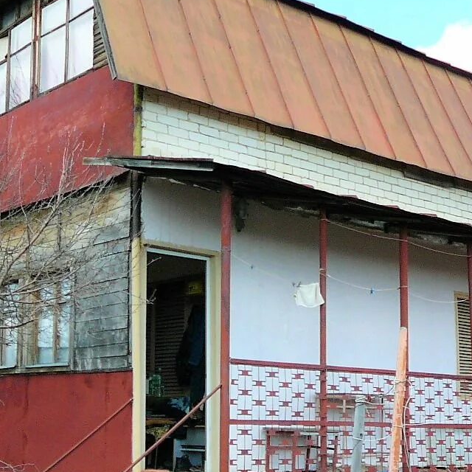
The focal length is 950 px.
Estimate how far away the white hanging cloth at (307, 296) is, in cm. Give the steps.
Edges: (293, 298), (324, 298)
Physical size ≈ 31.5 cm
Apparent size = 324 − 293 = 31 px
Distance from the camera = focal length × physical size / apparent size = 950 × 31.5 / 31 = 965.3 cm
